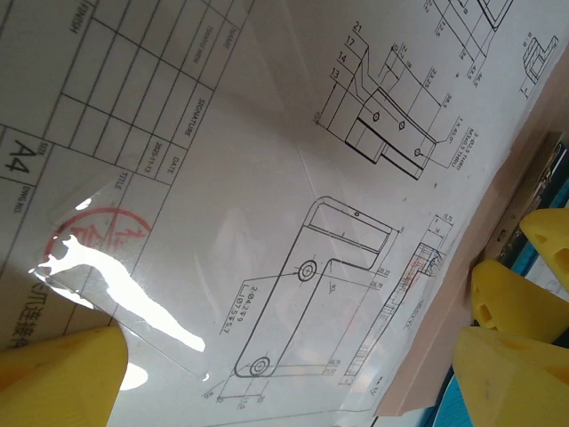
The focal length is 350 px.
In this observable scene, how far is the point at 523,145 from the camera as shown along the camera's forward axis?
19.1 centimetres

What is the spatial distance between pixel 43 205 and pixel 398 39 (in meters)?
0.107

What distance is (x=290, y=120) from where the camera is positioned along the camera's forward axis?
0.319 ft

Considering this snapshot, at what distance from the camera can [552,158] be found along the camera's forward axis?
0.209 metres

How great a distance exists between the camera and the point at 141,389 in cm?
10.1

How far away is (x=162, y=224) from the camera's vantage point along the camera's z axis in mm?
86

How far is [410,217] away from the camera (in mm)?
150

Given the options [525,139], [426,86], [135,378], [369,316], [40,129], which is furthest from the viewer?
[525,139]

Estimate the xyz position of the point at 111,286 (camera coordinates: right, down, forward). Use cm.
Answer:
(-4.1, 1.7, 8.5)

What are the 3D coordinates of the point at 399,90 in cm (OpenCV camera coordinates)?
(3.9, -4.2, 11.8)

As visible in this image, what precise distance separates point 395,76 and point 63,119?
96 mm

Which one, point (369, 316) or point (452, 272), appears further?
point (452, 272)

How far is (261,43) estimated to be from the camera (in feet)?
0.277

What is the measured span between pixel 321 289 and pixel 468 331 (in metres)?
0.055

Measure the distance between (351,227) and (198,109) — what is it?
7.2 cm

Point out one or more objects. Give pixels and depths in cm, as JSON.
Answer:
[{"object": "drawings", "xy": [268, 178], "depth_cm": 10.0}]

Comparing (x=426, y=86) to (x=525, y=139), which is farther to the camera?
(x=525, y=139)

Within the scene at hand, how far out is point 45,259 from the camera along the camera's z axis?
0.243ft
